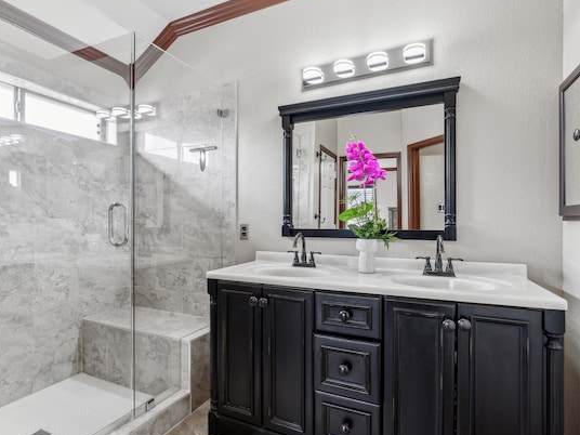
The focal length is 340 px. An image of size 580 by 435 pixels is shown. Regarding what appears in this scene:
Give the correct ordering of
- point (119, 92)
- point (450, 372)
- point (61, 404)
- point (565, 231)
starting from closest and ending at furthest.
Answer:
point (450, 372) → point (565, 231) → point (61, 404) → point (119, 92)

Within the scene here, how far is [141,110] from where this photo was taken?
232 centimetres

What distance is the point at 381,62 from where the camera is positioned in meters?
1.96

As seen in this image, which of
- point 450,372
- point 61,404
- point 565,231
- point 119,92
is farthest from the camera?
point 119,92

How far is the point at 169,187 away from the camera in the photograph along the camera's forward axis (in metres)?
2.45

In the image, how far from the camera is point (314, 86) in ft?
7.10

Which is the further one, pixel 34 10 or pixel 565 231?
pixel 34 10

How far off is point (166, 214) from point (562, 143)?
2.34 m

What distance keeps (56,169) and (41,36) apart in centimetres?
82

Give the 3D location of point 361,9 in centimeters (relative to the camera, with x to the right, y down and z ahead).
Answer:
(43, -125, 203)

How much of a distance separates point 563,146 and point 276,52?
1.72 m

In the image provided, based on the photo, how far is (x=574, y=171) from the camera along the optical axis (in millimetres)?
1449

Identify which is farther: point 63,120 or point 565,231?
point 63,120

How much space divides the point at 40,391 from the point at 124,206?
1274mm

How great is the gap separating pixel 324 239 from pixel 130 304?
1.45m

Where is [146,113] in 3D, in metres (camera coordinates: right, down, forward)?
(-1.01, -0.73, 2.35)

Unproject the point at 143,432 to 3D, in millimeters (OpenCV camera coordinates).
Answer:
(-748, 1095, 1686)

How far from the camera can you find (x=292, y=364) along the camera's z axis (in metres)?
1.54

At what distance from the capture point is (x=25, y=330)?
2.08 metres

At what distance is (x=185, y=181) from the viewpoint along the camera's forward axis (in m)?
2.50

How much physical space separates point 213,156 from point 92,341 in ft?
5.08

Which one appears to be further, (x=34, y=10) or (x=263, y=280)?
(x=34, y=10)

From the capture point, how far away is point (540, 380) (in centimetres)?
115
